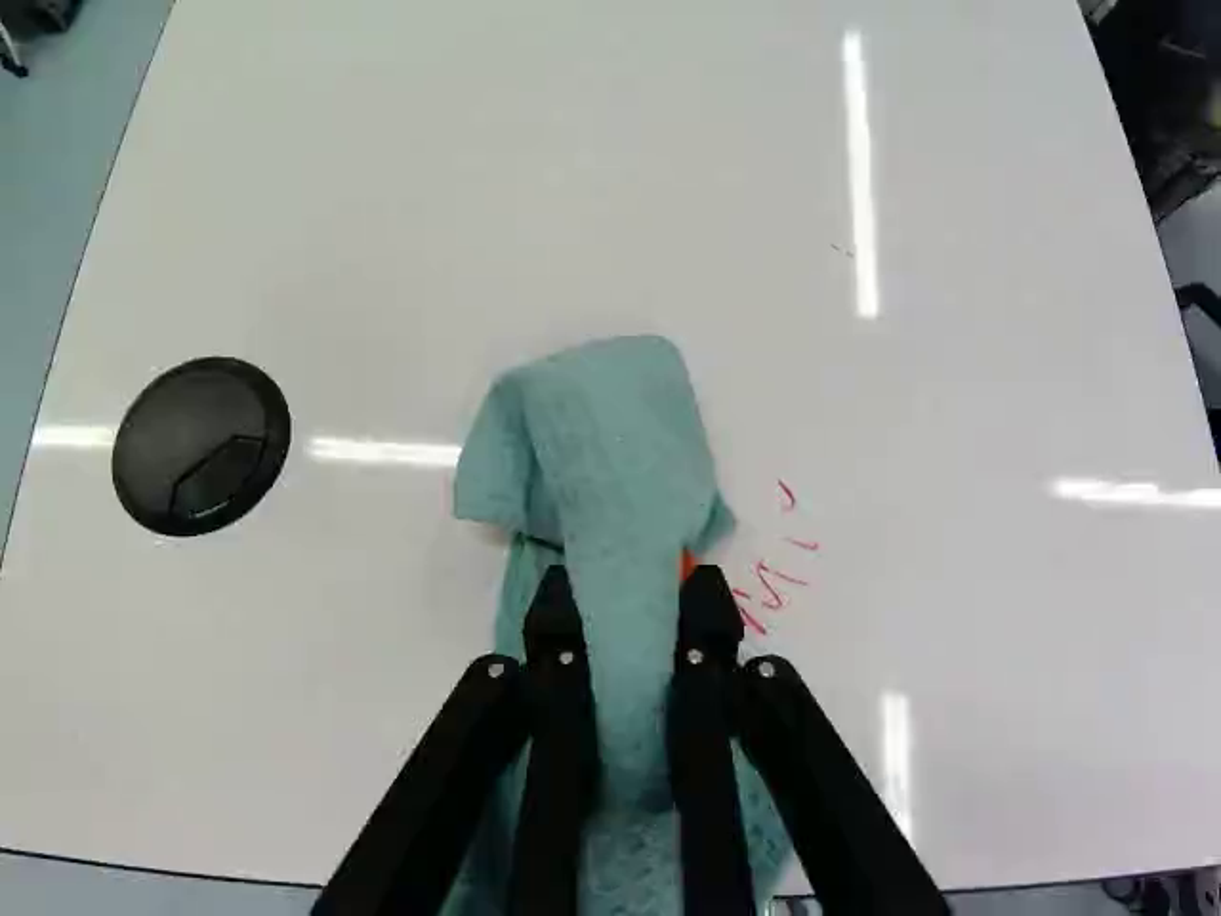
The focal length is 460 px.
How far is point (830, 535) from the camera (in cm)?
19.8
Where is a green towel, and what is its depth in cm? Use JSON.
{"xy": [619, 476], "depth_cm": 16.6}
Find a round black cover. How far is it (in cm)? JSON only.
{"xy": [201, 447], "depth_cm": 19.5}
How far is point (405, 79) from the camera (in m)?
0.244
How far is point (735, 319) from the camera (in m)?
0.220
